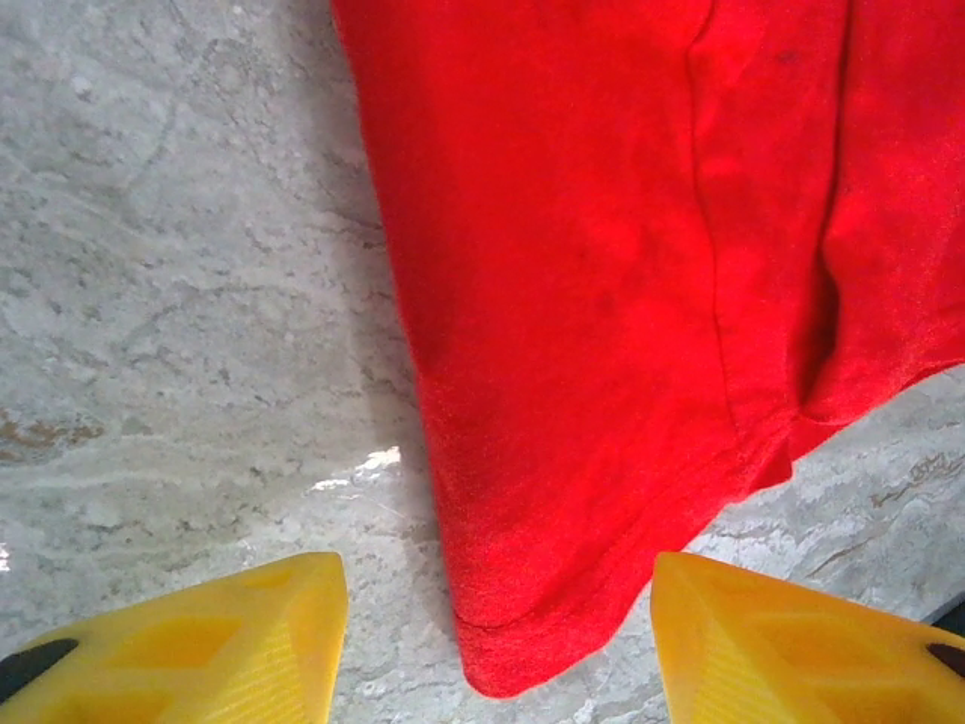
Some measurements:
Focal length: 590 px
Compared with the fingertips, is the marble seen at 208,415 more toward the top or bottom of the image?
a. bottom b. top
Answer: b
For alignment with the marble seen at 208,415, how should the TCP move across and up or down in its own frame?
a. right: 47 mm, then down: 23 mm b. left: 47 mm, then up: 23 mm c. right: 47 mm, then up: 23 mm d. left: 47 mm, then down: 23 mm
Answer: b
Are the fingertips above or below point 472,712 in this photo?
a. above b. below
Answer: a
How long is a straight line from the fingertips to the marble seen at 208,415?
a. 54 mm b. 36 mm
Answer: a
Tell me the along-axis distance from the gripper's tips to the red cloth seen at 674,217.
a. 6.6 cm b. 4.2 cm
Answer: a
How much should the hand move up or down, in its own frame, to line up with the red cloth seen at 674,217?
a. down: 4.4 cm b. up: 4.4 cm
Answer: b
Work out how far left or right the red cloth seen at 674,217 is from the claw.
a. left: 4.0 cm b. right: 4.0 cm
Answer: b
